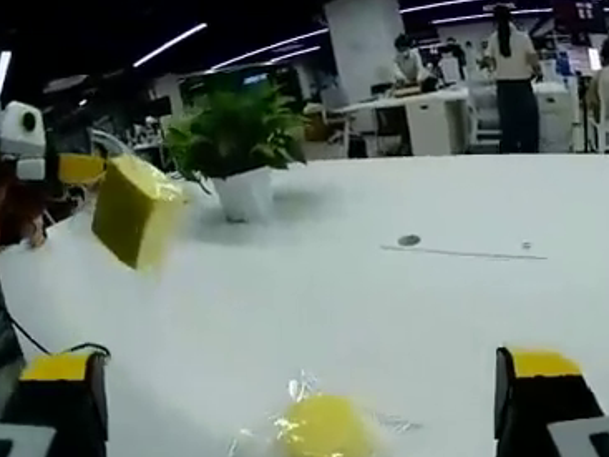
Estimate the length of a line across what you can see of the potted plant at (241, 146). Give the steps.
Real span ~ 28.5 cm
Edges: (211, 179), (288, 98)
Apparent span = sqrt((288 - 211)**2 + (179 - 98)**2) = 112 px
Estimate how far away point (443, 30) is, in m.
5.13
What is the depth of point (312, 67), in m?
5.60
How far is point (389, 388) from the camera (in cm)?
31.4
